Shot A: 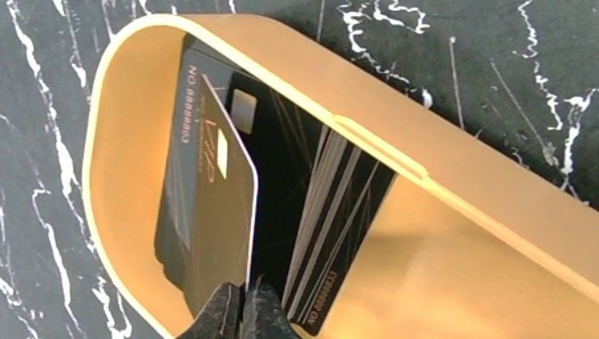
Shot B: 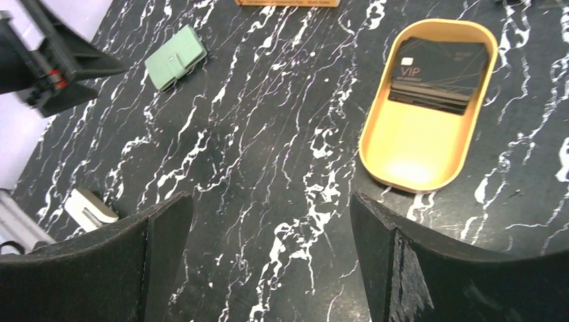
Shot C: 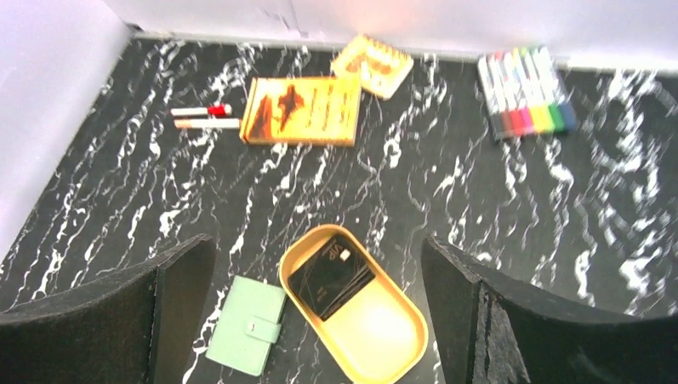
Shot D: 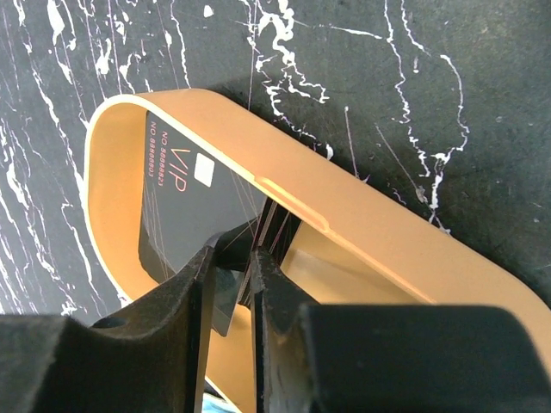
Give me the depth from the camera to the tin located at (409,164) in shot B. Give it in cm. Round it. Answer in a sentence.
The z-distance from the camera to the tin located at (409,164) in shot B is 33 centimeters.

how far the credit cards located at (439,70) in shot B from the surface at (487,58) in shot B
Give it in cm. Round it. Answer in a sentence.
Measured point to point, the credit cards located at (439,70) in shot B and the surface at (487,58) in shot B are 5 centimeters apart.

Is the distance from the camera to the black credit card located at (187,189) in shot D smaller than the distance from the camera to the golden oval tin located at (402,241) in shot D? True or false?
False

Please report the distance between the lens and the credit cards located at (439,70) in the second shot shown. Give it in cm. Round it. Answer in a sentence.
The picture puts the credit cards located at (439,70) in the second shot shown at a depth of 31 centimeters.

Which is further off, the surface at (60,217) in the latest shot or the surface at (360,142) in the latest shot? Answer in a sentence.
Seen from the camera, of the surface at (60,217) in the latest shot and the surface at (360,142) in the latest shot the further one is the surface at (60,217) in the latest shot.

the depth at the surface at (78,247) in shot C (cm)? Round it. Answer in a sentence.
In camera coordinates, the surface at (78,247) in shot C has a depth of 56 centimeters.

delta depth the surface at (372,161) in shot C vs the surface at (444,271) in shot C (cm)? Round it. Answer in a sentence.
Along the depth axis, the surface at (372,161) in shot C lies beyond the surface at (444,271) in shot C by 41 centimeters.

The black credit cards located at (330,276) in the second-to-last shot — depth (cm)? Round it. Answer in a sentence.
The picture puts the black credit cards located at (330,276) in the second-to-last shot at a depth of 44 centimeters.

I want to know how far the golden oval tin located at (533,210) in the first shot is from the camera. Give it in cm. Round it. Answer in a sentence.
Measured from the camera, the golden oval tin located at (533,210) in the first shot is 12 centimeters away.

